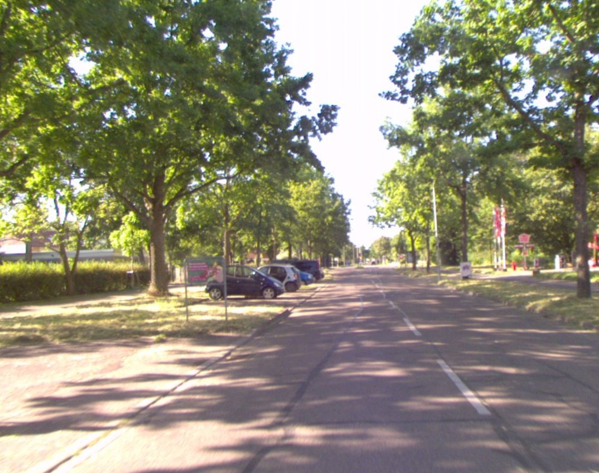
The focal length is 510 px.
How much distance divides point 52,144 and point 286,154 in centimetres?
1016

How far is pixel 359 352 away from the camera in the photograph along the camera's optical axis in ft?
29.5

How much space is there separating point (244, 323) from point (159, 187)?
13.2m

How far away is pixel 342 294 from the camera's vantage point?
25.6 metres

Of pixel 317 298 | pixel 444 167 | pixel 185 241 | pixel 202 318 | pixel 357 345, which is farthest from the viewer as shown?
pixel 185 241

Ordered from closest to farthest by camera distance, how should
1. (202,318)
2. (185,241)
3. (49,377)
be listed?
(49,377) < (202,318) < (185,241)

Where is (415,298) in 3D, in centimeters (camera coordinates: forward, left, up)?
(1965, -471, -250)

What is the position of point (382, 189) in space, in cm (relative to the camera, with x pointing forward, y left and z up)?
(6335, -1078, 583)

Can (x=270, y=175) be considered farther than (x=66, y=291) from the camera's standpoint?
Yes

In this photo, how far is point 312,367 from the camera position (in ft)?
27.0

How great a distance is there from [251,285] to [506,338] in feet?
48.1

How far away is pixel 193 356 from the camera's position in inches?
405

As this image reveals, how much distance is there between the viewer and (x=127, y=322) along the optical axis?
574 inches

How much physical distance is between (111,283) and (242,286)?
1541cm

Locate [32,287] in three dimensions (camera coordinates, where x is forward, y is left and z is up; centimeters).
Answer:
(2712, 1326, -264)

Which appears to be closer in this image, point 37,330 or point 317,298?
point 37,330

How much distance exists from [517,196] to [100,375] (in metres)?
24.9

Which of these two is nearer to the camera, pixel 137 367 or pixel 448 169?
pixel 137 367

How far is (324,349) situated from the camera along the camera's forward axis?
9.83 metres

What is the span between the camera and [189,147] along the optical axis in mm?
19420

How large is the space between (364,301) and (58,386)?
1321 cm

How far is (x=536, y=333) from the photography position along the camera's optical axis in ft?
34.4

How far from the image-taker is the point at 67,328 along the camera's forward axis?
1344cm
